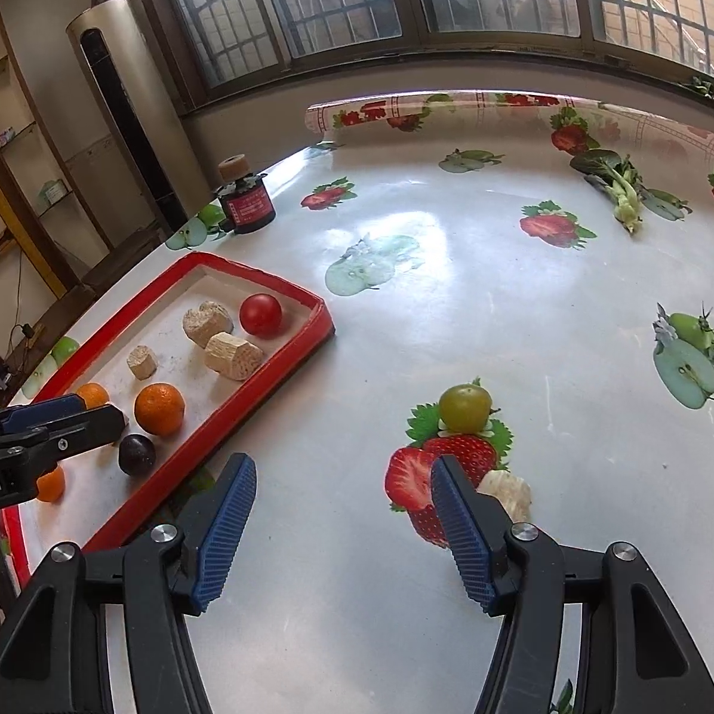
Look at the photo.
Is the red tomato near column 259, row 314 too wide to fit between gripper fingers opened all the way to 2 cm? yes
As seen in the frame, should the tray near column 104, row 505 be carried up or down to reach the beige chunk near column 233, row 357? up
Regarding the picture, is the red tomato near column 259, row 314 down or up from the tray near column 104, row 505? up
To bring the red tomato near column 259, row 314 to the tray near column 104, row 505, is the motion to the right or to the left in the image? left
